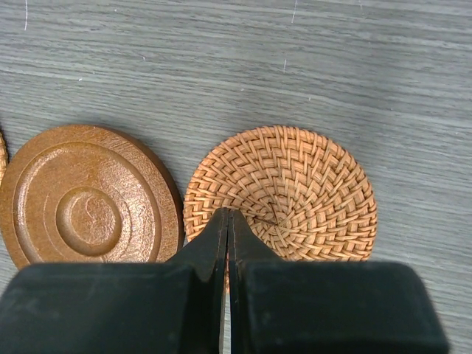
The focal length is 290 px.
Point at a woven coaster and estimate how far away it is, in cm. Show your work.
Position in the image: (300, 189)
Endpoints: (194, 174), (376, 210)
Size in pixels = sqrt((376 - 194)^2 + (210 - 174)^2) = 186 px
Real size ≈ 9.3 cm
Depth = focal length * real size / size in pixels = 290 * 9.3 / 186 = 14.5 cm
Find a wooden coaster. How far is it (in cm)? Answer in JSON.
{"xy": [89, 195], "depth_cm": 16.1}
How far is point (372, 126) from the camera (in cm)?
14.0
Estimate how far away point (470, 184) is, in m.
0.137
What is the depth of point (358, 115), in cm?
14.0
